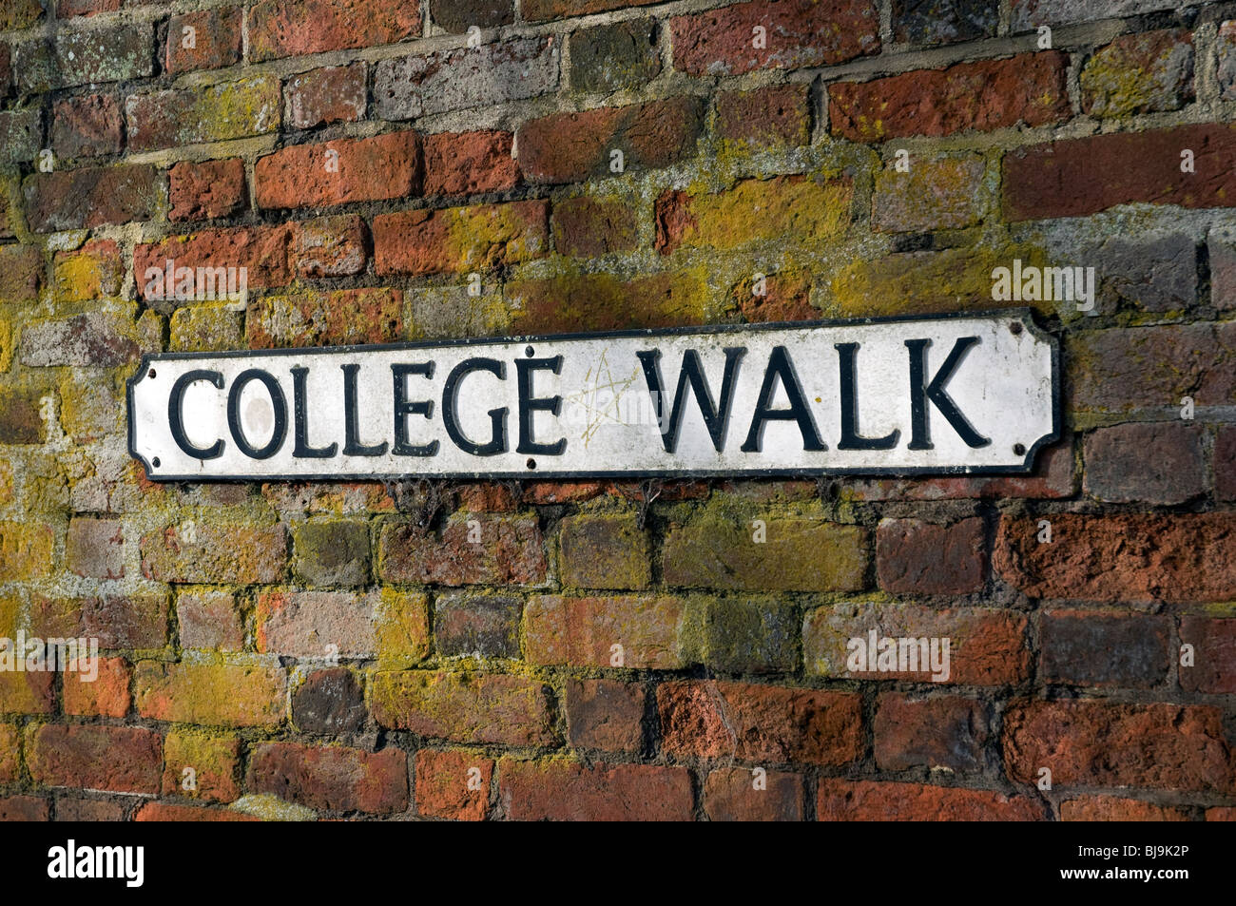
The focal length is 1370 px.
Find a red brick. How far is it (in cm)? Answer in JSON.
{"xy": [952, 98], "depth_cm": 124.0}
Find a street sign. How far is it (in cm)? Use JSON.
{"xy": [610, 406], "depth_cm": 131.0}
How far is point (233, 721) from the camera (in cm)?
144.3
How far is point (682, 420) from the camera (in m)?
1.292
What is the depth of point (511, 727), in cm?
136.4
